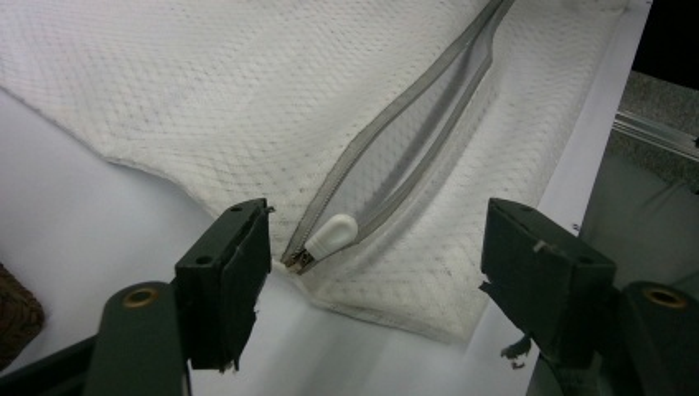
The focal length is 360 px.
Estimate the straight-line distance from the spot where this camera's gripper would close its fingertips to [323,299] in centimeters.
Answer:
4.7

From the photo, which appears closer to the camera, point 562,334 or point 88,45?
point 562,334

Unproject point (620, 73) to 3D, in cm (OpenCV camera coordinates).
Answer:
(16.9, -7.8, 22.2)

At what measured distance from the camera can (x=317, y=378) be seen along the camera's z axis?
0.127 meters

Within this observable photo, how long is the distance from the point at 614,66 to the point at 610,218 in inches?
4.02

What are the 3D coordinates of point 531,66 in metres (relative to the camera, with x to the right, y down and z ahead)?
(0.113, -0.082, 0.222)

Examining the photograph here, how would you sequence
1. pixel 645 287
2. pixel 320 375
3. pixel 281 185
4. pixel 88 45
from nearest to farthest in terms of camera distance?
pixel 645 287
pixel 320 375
pixel 281 185
pixel 88 45

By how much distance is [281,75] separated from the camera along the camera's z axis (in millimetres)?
208

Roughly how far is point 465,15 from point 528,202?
0.458 ft

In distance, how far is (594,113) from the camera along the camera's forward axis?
0.668 ft

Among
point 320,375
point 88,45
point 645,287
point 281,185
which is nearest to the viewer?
point 645,287

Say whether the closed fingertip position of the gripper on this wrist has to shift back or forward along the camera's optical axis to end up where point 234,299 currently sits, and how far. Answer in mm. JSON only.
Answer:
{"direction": "back", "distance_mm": 40}

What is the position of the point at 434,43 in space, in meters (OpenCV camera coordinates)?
(0.052, -0.095, 0.219)

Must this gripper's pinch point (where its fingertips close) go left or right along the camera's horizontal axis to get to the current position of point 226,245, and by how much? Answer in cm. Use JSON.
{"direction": "left", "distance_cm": 3.5}

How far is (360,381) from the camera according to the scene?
0.127 m

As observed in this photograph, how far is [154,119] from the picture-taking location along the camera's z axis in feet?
0.612

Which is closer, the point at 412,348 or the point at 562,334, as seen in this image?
the point at 562,334

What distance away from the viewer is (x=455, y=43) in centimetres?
21.9

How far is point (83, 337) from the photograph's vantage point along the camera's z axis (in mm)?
130

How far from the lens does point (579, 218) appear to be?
0.548ft

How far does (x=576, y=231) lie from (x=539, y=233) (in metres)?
0.107

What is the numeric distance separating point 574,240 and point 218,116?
0.172 metres

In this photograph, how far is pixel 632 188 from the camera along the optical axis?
0.266m

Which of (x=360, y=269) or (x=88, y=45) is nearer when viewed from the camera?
(x=360, y=269)

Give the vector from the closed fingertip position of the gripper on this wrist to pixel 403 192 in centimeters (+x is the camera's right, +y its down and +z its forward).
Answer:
(1.5, -1.0, 5.3)

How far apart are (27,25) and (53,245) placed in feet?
0.537

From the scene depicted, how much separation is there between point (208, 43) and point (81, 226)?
0.430 feet
